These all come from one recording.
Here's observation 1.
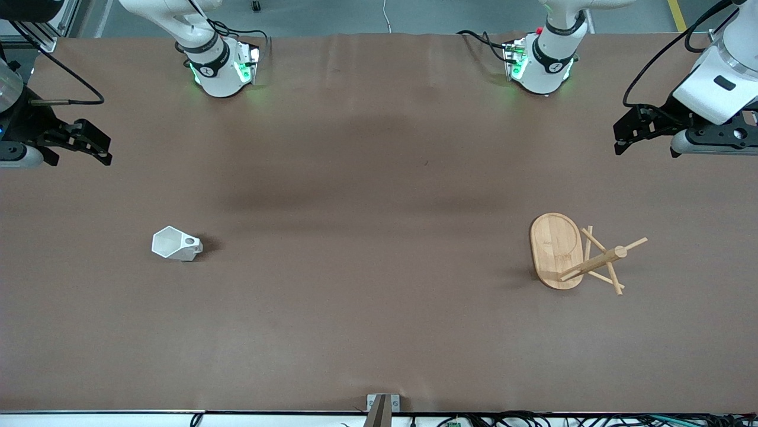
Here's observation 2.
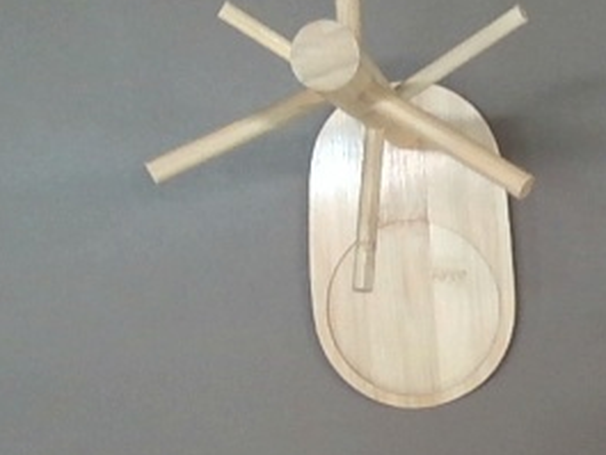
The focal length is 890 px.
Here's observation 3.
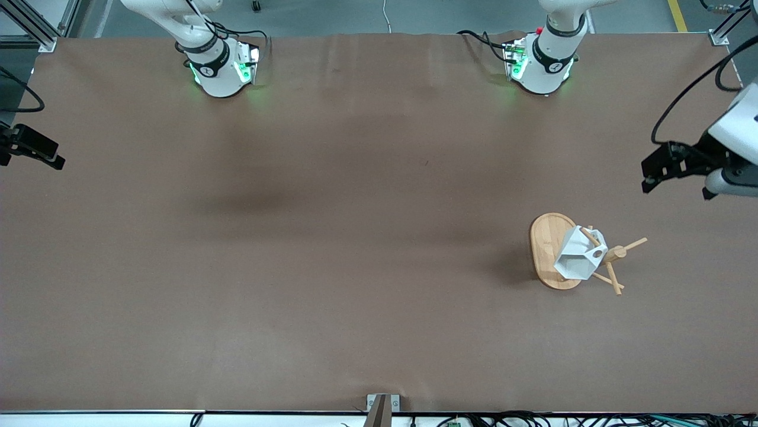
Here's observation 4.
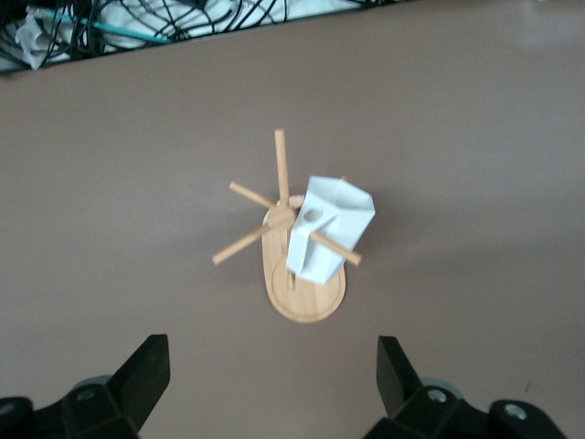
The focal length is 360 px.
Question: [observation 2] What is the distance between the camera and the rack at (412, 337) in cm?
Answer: Estimated at 59.6 cm.

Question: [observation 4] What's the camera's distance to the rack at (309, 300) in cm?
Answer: It's 61.6 cm away.

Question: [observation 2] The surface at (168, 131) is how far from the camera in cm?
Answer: Around 64.0 cm.

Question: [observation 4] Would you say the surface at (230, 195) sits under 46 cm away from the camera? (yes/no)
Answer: no

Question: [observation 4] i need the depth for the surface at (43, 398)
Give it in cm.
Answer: I'd estimate 66.2 cm.

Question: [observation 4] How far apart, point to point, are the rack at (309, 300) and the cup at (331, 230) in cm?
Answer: Around 27.6 cm.

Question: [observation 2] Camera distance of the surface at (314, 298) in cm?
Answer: The camera is 60.9 cm from the surface at (314, 298).

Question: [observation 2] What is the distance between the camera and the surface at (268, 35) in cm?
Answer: That's 46.9 cm.

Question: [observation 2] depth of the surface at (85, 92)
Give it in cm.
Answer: Approximately 65.2 cm.

